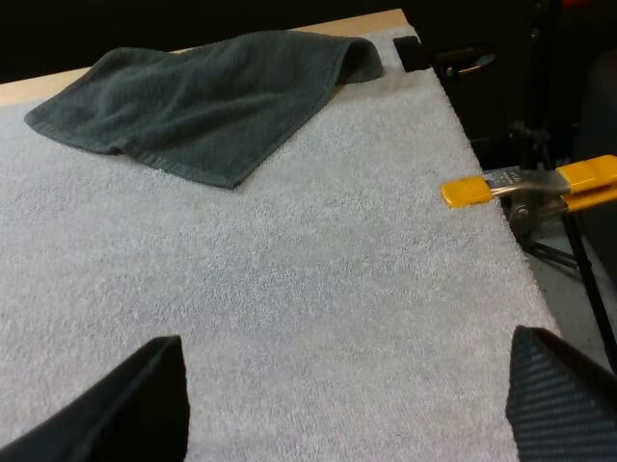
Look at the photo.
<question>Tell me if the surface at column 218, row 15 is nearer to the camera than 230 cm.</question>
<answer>Yes.</answer>
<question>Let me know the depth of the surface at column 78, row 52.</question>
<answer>102.9 cm.</answer>
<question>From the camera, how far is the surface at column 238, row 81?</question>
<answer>61.7 cm.</answer>
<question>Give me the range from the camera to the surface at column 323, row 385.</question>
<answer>35.2 cm.</answer>
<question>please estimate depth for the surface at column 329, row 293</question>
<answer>40.4 cm.</answer>
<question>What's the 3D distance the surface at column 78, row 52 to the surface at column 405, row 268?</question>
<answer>85.3 cm.</answer>
